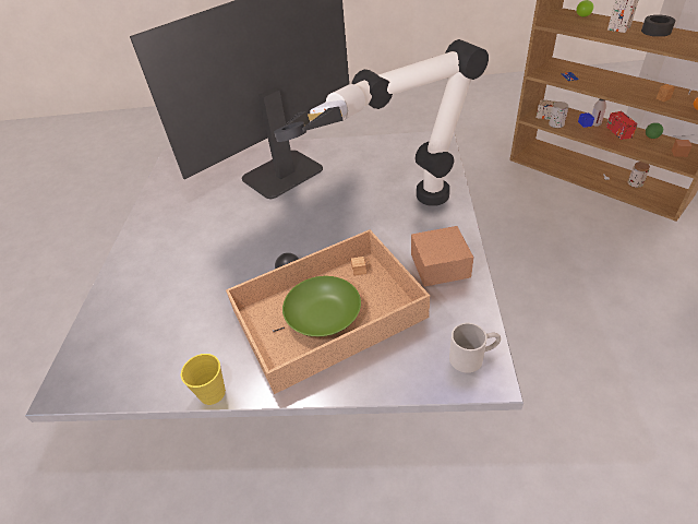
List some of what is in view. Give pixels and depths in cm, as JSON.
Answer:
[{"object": "monitor", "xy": [244, 82], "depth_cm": 133.1}, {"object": "box", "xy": [441, 255], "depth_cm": 117.0}, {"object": "mug", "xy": [469, 341], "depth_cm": 105.5}]

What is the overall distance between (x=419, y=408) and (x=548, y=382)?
1.002m

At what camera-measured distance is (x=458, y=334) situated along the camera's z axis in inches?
40.79

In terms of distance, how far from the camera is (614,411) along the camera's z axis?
170.3 centimetres

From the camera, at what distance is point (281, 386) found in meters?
1.022

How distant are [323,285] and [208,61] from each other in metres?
0.620

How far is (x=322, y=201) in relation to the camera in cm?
147.2

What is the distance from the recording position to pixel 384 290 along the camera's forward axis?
1.198m

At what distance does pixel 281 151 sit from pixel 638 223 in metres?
1.780

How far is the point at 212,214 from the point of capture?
1470 mm

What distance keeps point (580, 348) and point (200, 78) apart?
1604 millimetres

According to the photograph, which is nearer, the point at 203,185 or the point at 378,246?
the point at 378,246

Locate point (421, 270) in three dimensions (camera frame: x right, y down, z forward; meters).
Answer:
(0.173, 0.019, 1.192)

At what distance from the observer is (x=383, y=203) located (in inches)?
56.72

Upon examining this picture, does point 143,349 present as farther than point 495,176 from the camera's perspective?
No

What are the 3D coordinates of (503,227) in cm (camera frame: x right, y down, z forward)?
(74.0, -16.5, 240.2)

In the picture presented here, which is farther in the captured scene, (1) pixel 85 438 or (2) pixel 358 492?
(1) pixel 85 438

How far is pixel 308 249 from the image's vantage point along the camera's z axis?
1.328 meters
